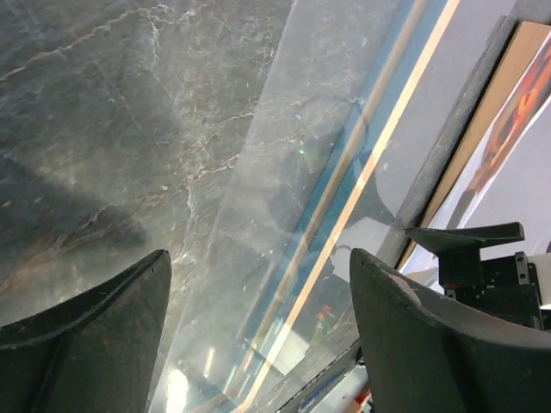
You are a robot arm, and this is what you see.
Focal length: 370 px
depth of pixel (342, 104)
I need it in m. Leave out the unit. 0.202
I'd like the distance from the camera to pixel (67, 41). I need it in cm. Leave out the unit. 9.2
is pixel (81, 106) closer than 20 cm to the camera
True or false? True.
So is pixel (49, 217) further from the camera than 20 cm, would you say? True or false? False.
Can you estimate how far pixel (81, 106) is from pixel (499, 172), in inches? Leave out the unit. 33.9
